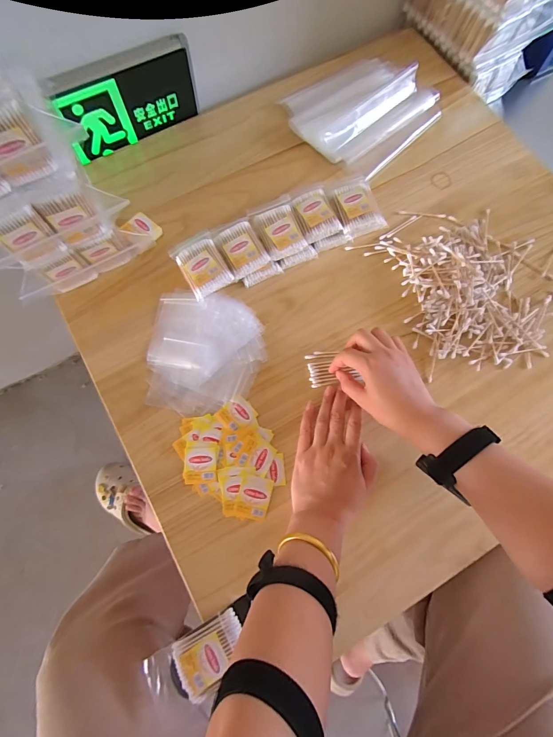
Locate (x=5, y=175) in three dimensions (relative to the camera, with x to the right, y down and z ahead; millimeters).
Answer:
(-269, -192, 347)

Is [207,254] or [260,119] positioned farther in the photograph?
[260,119]

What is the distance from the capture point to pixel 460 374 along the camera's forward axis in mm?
466

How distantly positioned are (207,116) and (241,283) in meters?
0.33

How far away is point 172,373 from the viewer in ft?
1.52

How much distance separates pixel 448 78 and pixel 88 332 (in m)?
0.76

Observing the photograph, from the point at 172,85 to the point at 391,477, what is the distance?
649 mm

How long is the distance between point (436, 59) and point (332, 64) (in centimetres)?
19.6

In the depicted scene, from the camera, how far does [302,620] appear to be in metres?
0.26

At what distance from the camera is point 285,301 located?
19.77 inches

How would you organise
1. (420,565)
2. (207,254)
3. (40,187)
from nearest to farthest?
(40,187) → (420,565) → (207,254)

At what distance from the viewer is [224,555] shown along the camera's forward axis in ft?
1.36

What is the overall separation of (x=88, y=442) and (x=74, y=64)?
0.80m

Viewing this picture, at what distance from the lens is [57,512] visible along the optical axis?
887 millimetres

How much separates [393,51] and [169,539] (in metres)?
0.87

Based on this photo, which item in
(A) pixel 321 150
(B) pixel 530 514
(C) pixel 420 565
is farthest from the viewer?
(A) pixel 321 150

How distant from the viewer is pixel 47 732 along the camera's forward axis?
0.35 m

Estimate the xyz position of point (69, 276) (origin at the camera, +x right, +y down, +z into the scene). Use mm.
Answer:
(-278, -123, 468)

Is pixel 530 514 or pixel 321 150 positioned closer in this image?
pixel 530 514

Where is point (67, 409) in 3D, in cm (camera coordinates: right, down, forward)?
(-56.7, 11.3, 94.7)

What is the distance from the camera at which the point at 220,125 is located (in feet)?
1.94

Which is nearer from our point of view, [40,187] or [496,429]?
[40,187]

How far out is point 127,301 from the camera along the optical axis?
497 millimetres
